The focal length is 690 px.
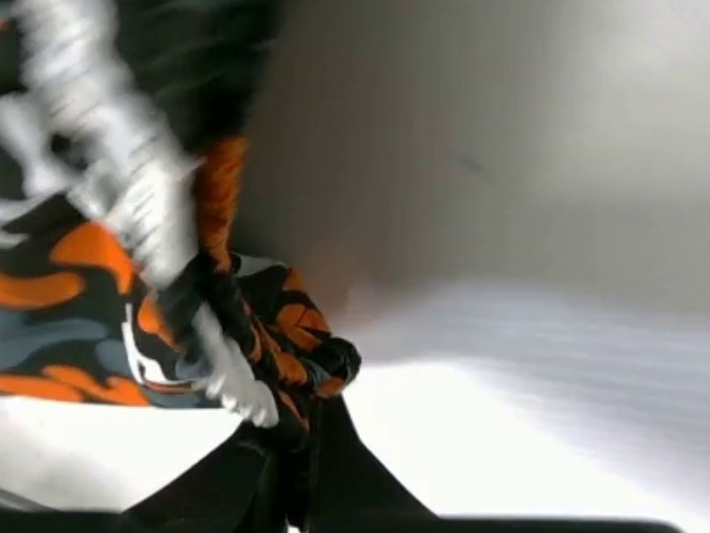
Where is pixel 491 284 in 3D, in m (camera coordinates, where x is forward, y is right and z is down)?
(0.152, 0.030, 0.004)

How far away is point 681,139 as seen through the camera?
11.6 cm

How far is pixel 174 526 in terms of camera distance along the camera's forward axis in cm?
7.0

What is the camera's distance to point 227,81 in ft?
0.336

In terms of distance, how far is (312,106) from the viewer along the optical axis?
0.502 ft

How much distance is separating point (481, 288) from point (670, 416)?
0.048m

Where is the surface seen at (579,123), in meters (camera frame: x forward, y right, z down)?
(0.124, 0.039, -0.025)

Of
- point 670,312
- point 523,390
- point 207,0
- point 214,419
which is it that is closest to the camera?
point 207,0

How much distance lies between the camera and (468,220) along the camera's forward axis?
14.6 cm

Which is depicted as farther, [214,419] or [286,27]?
[214,419]

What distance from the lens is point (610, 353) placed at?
5.70 inches

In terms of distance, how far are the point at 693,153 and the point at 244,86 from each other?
0.074 metres

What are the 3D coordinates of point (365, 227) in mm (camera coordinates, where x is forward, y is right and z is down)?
(163, 2, -9)

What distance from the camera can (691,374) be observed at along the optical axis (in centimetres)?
13.7

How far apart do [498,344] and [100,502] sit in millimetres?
300

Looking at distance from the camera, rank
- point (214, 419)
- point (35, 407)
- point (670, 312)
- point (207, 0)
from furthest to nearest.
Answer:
point (35, 407), point (214, 419), point (670, 312), point (207, 0)

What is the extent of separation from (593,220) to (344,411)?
0.193ft

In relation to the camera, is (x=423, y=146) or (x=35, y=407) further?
(x=35, y=407)

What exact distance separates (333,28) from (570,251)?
65 millimetres

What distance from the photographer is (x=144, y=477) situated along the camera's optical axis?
1.044ft

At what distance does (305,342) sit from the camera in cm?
14.6

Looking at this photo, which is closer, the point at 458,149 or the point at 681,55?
the point at 681,55
